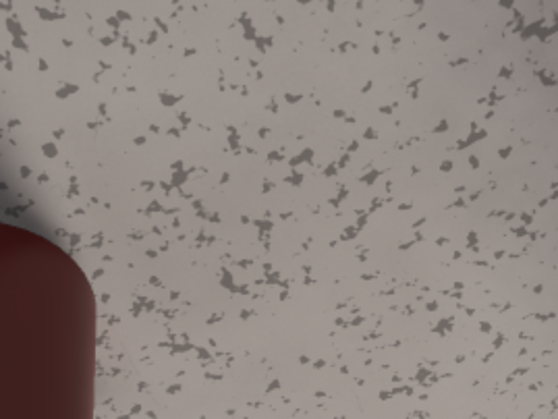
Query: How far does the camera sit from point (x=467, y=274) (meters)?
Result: Its depth is about 0.281 meters.
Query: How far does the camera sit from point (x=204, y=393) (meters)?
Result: Its depth is about 0.296 meters.
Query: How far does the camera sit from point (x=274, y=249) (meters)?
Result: Its depth is about 0.266 meters.
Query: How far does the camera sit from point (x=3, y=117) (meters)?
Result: Its depth is about 0.229 meters.
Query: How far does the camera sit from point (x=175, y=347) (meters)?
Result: Its depth is about 0.283 meters.
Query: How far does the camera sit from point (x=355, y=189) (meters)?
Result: Its depth is about 0.258 meters.
